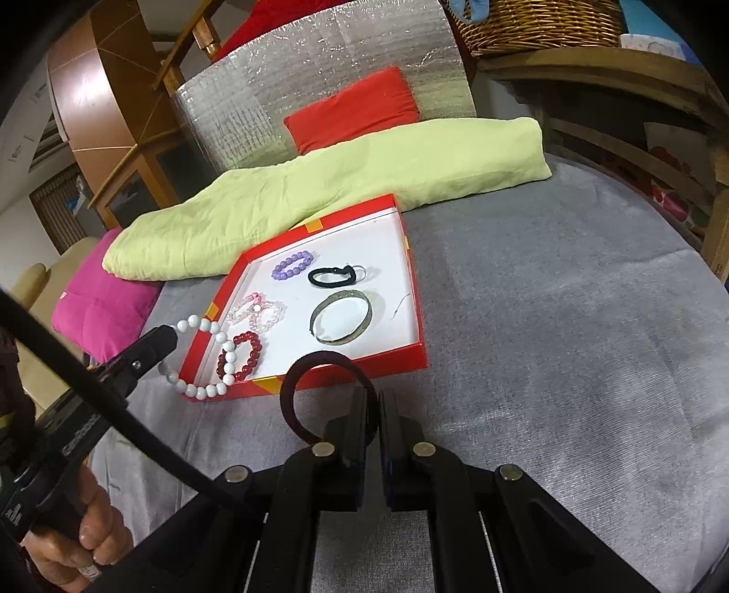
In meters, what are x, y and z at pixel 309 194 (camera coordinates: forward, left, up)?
(0.392, 0.093, 0.196)

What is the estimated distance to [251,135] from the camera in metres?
0.78

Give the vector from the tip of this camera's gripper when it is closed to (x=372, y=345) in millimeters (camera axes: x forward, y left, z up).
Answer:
(101, -1, 17)

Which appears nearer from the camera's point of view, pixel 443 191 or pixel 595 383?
pixel 595 383

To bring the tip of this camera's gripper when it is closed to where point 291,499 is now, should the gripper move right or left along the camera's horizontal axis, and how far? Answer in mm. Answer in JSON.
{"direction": "left", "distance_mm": 21}

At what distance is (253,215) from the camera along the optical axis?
41.0 centimetres

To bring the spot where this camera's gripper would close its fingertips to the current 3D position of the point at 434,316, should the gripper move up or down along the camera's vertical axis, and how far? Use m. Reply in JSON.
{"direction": "up", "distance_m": 0.041}

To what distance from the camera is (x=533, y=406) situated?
0.15m

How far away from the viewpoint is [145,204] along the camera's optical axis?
723 mm

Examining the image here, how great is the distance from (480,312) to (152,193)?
1079 mm

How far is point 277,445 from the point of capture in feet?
0.65

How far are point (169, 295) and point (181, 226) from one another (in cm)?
15.2

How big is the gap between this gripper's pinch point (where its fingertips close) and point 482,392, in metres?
0.09

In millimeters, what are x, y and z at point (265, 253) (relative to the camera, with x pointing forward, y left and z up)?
(424, 169, 111)

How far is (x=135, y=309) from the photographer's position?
45.8 cm

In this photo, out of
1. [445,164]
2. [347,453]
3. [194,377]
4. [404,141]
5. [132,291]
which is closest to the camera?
[347,453]

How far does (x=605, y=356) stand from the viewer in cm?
15.2

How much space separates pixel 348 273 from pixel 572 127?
87.9cm

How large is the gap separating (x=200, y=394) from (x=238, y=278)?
0.857 feet

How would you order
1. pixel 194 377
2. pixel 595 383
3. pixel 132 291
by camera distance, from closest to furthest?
1. pixel 595 383
2. pixel 194 377
3. pixel 132 291

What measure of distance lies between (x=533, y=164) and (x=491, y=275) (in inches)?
9.56

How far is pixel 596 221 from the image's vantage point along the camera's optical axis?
24.7 centimetres

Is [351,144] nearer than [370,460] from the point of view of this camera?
No

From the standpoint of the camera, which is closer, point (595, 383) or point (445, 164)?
point (595, 383)

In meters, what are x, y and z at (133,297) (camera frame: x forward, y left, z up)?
(0.457, 0.526, 0.054)

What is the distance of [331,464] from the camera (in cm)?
7.4

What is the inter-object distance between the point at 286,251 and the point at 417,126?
11.96 inches
